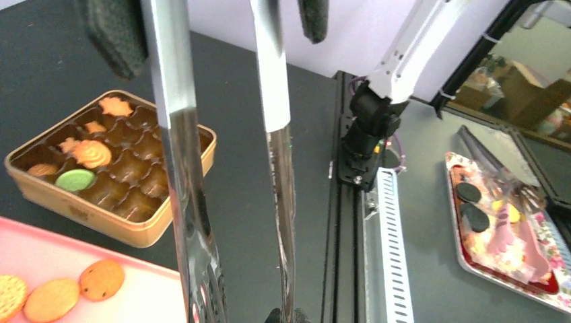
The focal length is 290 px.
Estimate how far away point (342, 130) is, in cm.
61.5
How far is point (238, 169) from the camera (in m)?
0.476
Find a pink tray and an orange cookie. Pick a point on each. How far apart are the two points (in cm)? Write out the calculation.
Pink tray: at (44, 256), depth ~ 31.6 cm
Orange cookie: at (102, 278), depth ~ 31.1 cm
Gap in the image plane ~ 6.9 cm
Depth gap = 31.6 - 31.1 = 0.5 cm
Total distance = sqrt(gap in the image plane**2 + depth gap**2) = sqrt(6.9**2 + 0.5**2) = 6.9 cm
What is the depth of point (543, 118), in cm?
268.4
